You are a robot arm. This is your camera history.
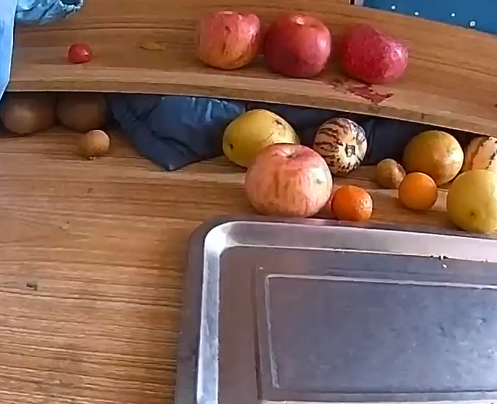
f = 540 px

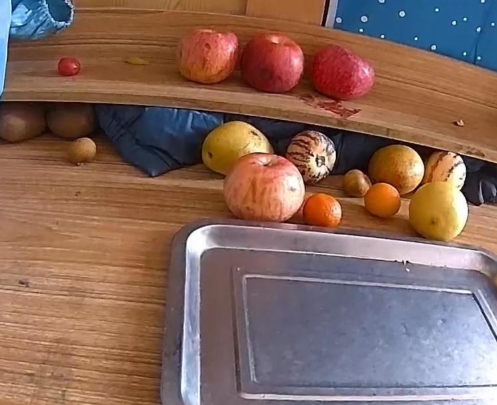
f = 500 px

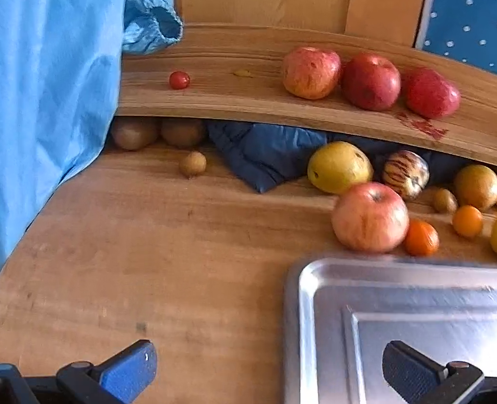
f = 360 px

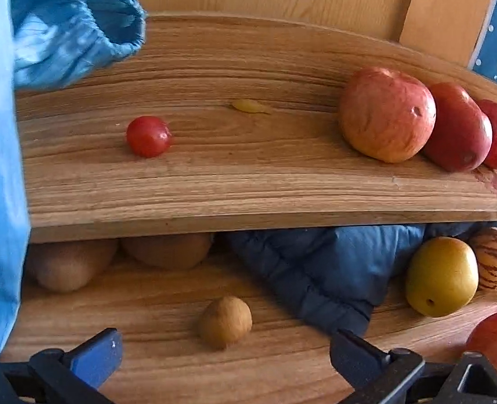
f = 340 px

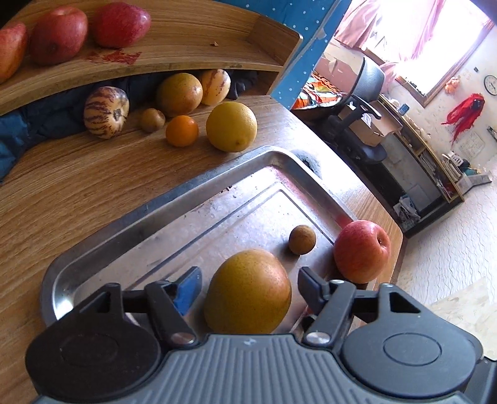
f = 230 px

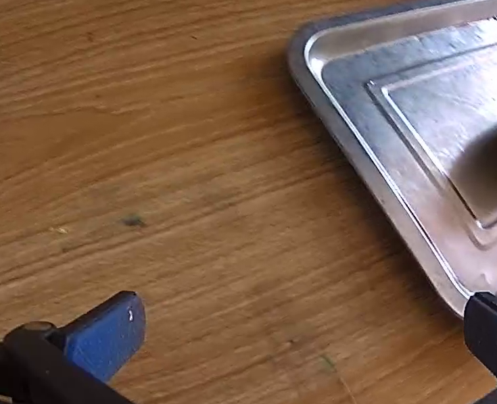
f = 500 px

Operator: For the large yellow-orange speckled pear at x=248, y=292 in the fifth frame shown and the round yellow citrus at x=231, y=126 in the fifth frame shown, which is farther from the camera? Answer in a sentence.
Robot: The farther one is the round yellow citrus.
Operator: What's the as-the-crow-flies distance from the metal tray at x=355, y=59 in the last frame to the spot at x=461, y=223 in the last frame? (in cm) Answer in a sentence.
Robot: My estimate is 11.9 centimeters.
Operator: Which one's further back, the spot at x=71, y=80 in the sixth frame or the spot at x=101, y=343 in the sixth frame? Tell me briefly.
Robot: The spot at x=71, y=80 in the sixth frame.
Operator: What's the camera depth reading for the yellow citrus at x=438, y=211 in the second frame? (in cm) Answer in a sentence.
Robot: I'd say 42.6 centimeters.
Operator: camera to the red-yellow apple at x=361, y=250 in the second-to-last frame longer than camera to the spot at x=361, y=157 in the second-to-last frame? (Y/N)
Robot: N.
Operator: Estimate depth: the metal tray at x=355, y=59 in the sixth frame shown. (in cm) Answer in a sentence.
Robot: It's about 29.2 centimeters away.
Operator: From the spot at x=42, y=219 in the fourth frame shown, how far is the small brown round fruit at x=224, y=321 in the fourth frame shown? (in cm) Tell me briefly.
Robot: About 10.7 centimeters.
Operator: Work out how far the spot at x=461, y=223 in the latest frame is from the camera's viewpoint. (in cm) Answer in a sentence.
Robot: The depth is 24.7 centimeters.
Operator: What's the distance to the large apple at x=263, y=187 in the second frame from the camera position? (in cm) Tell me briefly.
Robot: Roughly 39.8 centimeters from the viewpoint.
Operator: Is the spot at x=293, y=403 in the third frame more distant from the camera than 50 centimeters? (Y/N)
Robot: N.
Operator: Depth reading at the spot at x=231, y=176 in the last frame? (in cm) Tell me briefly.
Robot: Close to 24.5 centimeters.
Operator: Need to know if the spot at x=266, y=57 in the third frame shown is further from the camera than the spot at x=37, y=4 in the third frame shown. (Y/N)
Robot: Y.
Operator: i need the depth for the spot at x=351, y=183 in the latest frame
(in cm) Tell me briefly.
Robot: Estimated at 25.1 centimeters.
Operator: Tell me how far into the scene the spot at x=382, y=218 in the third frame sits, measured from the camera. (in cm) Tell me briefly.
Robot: Close to 27.6 centimeters.
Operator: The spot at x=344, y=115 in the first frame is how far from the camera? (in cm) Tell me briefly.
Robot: About 52.3 centimeters.
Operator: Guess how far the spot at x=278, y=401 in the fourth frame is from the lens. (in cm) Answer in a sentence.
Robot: It's roughly 15.2 centimeters from the lens.
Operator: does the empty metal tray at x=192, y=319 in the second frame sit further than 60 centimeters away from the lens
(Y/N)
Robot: N.
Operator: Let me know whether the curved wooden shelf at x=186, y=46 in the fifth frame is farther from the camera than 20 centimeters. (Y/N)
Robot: Y.
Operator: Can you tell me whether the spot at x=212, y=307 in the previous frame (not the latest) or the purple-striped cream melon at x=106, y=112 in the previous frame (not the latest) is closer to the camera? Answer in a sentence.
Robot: It's the spot at x=212, y=307 in the previous frame (not the latest).
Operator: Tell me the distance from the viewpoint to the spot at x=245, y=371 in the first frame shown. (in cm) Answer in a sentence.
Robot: I'd say 29.7 centimeters.
